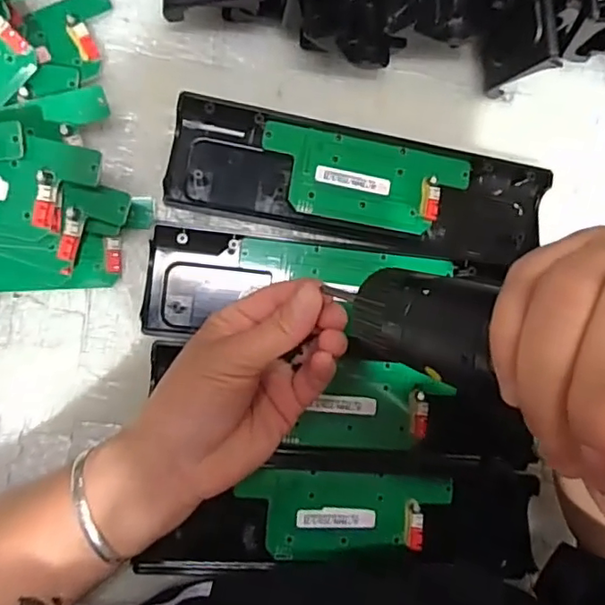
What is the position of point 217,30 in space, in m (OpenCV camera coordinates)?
(-0.055, -0.178, 0.363)

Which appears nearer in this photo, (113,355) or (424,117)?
(113,355)

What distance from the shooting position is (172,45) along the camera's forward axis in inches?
14.03

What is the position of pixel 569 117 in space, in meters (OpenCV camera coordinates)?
(0.192, -0.133, 0.401)

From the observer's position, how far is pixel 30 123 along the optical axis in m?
0.322

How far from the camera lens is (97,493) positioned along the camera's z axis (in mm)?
270

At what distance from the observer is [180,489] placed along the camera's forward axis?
0.272 metres

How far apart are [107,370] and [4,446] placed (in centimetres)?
7.2

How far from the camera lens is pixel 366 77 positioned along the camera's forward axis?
382 millimetres

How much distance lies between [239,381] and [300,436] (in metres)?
0.105

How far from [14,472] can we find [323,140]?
0.275m

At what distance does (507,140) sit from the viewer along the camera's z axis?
0.393m

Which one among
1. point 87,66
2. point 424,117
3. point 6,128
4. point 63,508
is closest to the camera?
point 63,508

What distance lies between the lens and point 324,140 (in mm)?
363

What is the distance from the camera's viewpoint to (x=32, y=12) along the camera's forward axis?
0.342m

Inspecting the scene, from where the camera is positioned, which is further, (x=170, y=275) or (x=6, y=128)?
(x=170, y=275)

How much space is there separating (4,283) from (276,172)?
17.8cm

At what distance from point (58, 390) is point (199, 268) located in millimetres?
111

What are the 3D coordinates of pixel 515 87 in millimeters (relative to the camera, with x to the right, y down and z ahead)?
(151, -153, 396)

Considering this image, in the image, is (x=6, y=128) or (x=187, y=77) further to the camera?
(x=187, y=77)

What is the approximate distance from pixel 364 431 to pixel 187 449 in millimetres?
137

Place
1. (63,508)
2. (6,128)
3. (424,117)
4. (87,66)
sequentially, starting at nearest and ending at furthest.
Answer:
(63,508) → (6,128) → (87,66) → (424,117)

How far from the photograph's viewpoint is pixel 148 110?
1.168 ft
